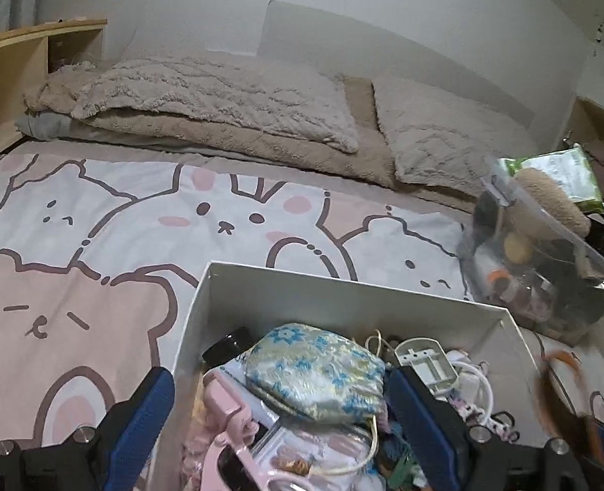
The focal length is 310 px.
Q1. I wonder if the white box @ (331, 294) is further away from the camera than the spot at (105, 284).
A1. Nope.

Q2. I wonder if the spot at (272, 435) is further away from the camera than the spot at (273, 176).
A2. Nope.

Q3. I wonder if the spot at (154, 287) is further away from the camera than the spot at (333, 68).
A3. Nope.

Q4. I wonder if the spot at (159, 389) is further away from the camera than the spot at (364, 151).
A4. Nope.

